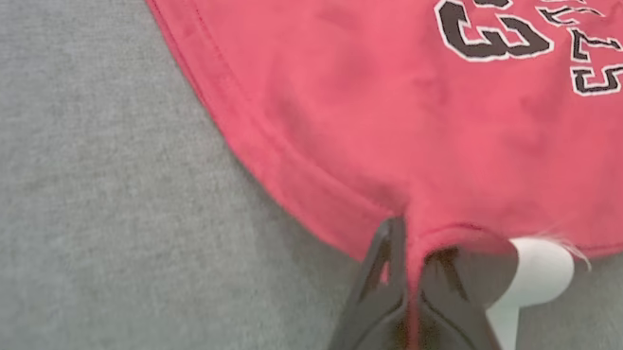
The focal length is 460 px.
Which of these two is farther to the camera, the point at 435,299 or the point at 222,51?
the point at 222,51

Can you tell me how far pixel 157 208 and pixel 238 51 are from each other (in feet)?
0.26

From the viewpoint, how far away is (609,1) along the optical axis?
325 millimetres

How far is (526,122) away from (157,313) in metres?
0.18

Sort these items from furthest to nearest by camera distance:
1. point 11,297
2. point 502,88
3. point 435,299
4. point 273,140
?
1. point 502,88
2. point 273,140
3. point 11,297
4. point 435,299

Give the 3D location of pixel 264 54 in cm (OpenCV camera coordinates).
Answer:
(-1.9, -5.1, 20.6)

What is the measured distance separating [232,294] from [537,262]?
9.6 centimetres

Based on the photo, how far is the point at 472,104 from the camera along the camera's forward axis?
21.3cm

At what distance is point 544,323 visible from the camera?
172 mm

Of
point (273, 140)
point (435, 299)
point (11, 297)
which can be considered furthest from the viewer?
point (273, 140)

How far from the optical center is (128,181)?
6.83 inches

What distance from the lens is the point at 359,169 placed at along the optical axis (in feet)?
0.52

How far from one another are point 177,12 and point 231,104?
60 millimetres

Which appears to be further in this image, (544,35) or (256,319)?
(544,35)

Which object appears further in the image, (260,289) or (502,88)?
(502,88)

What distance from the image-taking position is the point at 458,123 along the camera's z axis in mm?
201

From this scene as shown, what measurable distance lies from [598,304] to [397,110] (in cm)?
12.3

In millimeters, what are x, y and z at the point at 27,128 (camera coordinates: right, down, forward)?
(-95, -16, 180)

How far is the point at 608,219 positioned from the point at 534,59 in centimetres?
10.4

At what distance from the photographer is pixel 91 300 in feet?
0.49

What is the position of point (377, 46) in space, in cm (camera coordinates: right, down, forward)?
(3.1, -6.1, 22.0)

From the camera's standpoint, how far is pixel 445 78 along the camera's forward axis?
21.9cm

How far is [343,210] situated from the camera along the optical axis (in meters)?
0.16
